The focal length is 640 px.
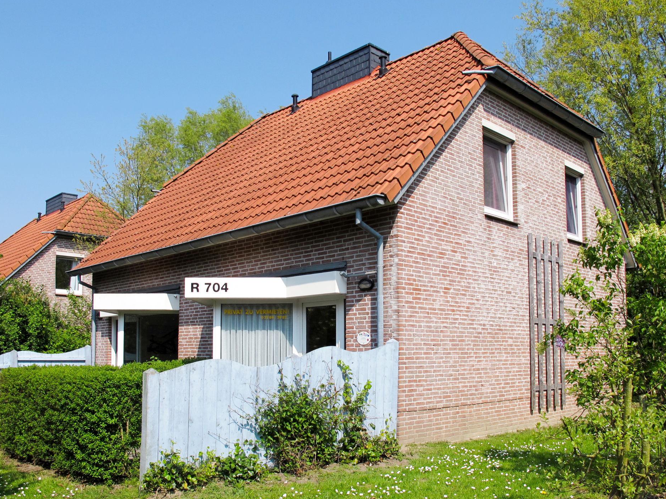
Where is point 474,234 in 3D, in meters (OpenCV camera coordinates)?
(2.30, -0.24, 10.27)

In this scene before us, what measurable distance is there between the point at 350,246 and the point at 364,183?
972 mm

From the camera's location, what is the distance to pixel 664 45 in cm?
2042

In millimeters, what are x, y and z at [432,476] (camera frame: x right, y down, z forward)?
(1109, 2523, 7064)

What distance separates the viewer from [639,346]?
5.47 meters

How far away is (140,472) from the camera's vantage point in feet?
22.3

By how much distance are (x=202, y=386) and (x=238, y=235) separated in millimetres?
3731

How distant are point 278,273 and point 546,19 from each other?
16.6 meters

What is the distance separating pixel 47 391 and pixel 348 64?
10.1m

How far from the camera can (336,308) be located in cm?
969

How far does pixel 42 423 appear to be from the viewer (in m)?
8.07

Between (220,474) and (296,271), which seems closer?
(220,474)

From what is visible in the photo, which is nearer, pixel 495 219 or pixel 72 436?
pixel 72 436

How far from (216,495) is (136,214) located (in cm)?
1061

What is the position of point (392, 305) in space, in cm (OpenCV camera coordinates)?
(82, 77, 872)

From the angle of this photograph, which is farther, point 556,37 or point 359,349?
point 556,37

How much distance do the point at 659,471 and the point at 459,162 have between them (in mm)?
5642

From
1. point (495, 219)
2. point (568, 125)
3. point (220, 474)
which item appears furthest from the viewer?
point (568, 125)

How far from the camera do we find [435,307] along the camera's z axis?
932 cm

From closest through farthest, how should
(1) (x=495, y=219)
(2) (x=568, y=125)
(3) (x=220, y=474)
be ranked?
1. (3) (x=220, y=474)
2. (1) (x=495, y=219)
3. (2) (x=568, y=125)

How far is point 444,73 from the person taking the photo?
443 inches

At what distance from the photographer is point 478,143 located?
34.8 ft

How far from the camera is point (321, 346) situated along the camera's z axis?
9918 millimetres
